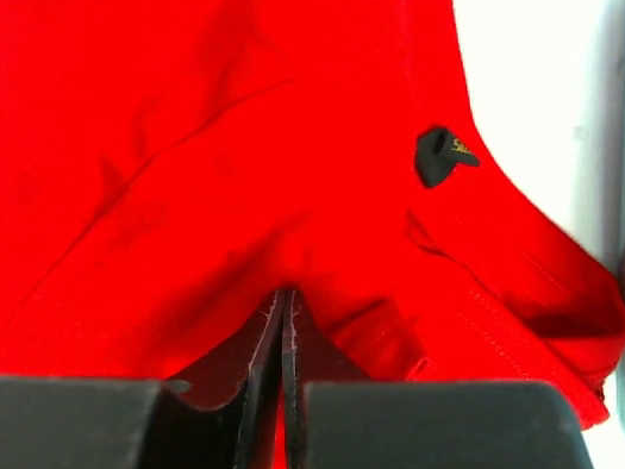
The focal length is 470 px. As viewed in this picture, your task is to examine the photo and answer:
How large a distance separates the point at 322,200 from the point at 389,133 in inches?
1.08

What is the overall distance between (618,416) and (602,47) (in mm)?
146

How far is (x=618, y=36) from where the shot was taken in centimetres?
13.3

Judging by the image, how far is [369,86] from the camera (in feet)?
0.430

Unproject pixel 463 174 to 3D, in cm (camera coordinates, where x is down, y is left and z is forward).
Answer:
(-1.8, -4.6, 14.3)

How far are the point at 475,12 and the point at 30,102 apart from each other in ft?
0.397

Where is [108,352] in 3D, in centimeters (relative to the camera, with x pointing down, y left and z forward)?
(3.8, 6.6, 14.8)

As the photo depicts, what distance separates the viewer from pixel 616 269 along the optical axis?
163 mm

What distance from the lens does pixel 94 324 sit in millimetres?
145

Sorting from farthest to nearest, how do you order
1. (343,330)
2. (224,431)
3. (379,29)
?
(343,330) > (379,29) > (224,431)

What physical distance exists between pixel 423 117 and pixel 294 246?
0.175 ft

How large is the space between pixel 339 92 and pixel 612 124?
0.085 metres

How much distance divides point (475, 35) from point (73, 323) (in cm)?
14.6

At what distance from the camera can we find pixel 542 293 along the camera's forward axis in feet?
0.518

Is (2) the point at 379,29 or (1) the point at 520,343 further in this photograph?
(1) the point at 520,343

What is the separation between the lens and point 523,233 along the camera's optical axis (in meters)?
0.151

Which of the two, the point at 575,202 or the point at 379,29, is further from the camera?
the point at 575,202

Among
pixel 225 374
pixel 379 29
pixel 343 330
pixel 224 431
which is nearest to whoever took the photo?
pixel 224 431

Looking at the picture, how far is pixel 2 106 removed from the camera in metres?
0.121

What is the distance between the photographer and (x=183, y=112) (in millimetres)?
131

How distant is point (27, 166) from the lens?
12.8cm

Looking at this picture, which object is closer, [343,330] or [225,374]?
[225,374]

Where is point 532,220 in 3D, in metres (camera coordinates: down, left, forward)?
(-0.004, -0.071, 0.151)
